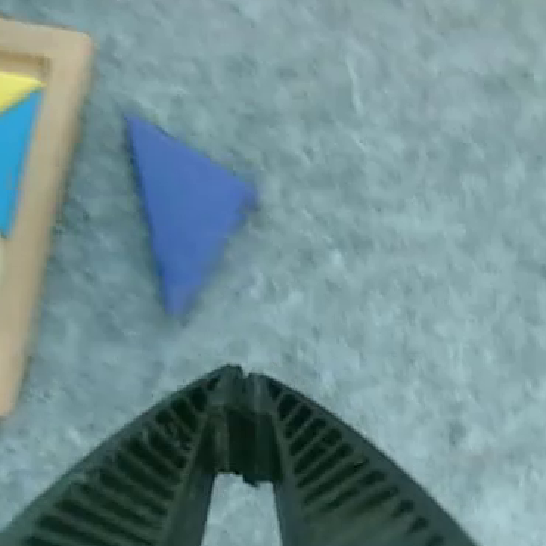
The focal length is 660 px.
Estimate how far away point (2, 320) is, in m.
0.202
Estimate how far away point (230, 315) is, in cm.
20.7
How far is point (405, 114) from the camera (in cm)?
21.2
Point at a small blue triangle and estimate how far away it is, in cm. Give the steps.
Pixel: (198, 201)
Edges: (147, 217), (255, 194)
Size in the image = √((255 - 147)² + (217 - 194)²) = 110 px
Physical size ≈ 3.4 cm
Distance = focal length × physical size / size in the image = 660 × 3.4 / 110 = 20.4 cm
